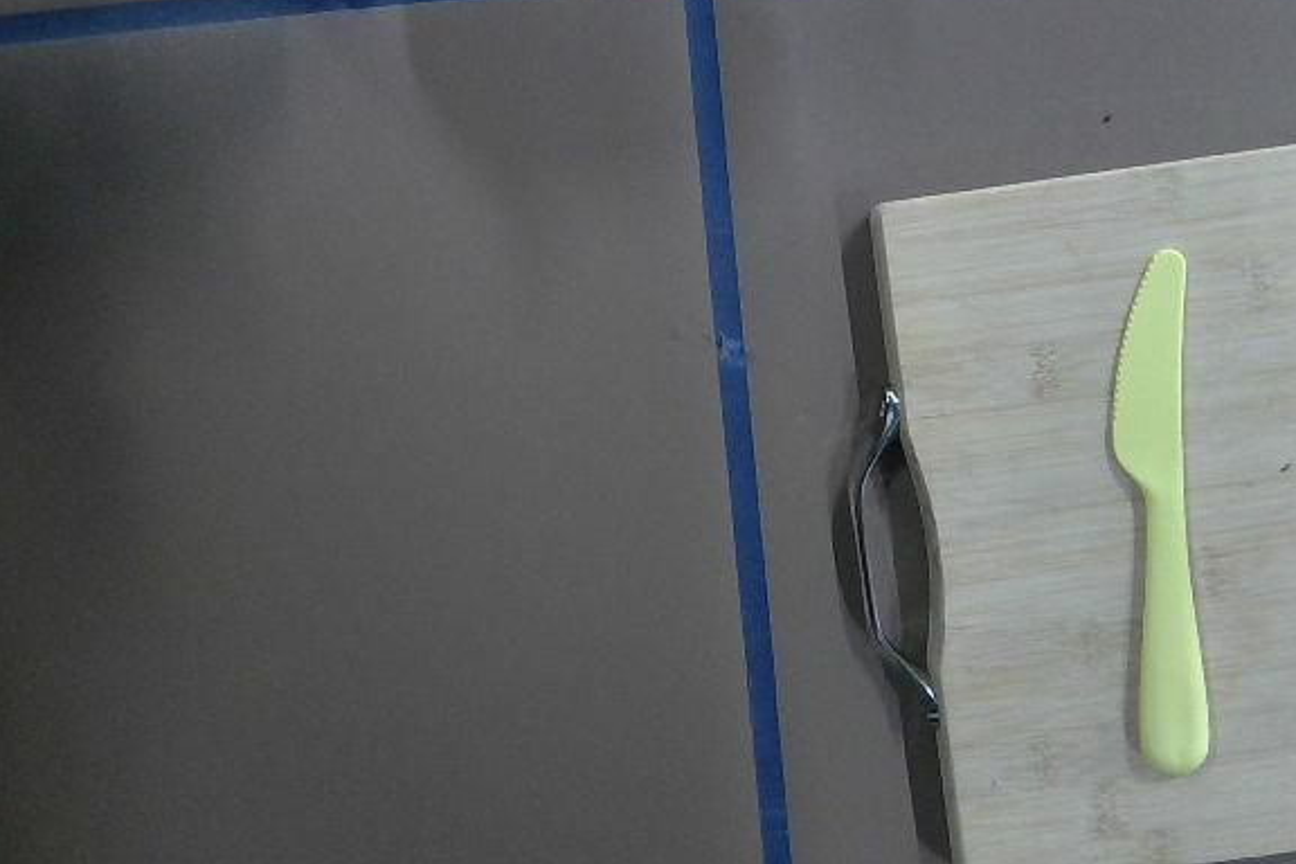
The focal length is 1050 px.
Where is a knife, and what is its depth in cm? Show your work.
Location: (1175, 732)
Opposite edges: (1144, 274), (1170, 775)
Size in the image = sqrt((1170 - 1144)**2 + (775 - 274)**2) = 502 px
Actual size ~ 17.1 cm
Distance from the camera = focal length * actual size / size in the image = 1050 * 17.1 / 502 = 35.8 cm
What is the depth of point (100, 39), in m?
0.362
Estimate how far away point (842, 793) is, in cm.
36.7
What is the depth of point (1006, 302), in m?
0.352
